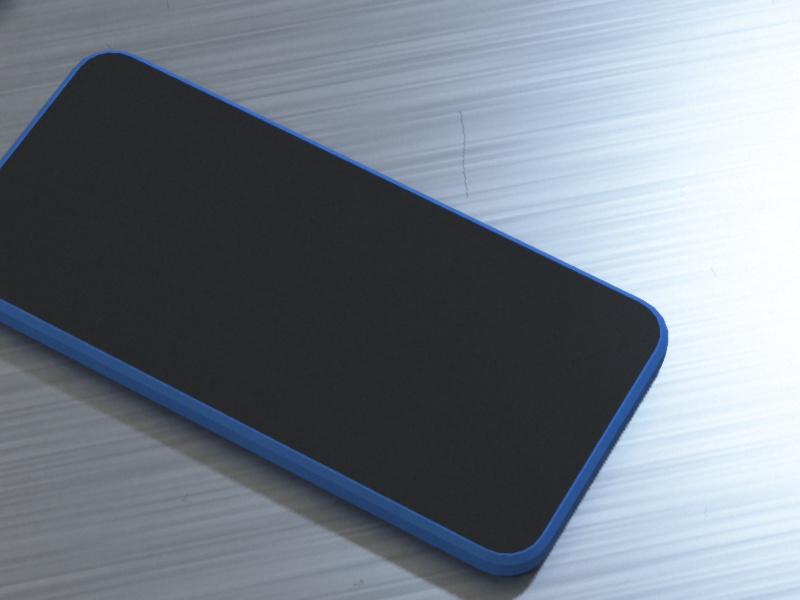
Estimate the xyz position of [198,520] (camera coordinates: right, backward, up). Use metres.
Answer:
(-0.043, -0.601, -0.047)

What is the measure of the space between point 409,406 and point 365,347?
0.017 m

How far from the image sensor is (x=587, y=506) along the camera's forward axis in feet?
1.983

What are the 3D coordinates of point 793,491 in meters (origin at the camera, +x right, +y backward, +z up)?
(0.084, -0.607, -0.041)

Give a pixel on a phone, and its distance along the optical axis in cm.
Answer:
(318, 311), 61.9 cm

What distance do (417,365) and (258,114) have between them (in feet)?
0.251

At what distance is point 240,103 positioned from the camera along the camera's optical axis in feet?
2.161

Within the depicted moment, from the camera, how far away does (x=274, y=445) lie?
0.602m

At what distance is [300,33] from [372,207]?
58 mm

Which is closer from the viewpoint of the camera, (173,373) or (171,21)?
(173,373)

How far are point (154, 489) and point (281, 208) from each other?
0.072 m

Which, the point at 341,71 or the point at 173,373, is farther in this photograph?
the point at 341,71

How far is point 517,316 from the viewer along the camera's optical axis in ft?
2.033

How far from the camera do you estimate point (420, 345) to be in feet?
2.019

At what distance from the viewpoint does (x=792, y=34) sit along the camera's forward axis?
2.207ft

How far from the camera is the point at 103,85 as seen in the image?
0.650 meters

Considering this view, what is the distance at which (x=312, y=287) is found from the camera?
2.043 feet
